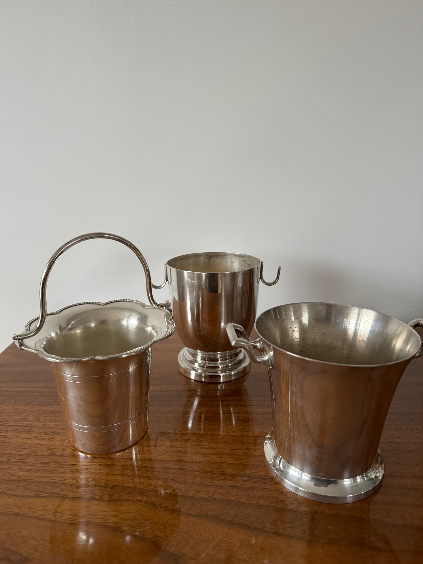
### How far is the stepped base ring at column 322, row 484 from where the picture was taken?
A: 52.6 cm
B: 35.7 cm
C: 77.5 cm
A: 52.6 cm

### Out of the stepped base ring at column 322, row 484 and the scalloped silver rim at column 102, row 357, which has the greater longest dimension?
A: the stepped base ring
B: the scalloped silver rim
B: the scalloped silver rim

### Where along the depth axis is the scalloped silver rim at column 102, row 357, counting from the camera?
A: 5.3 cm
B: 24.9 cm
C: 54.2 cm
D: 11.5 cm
C: 54.2 cm

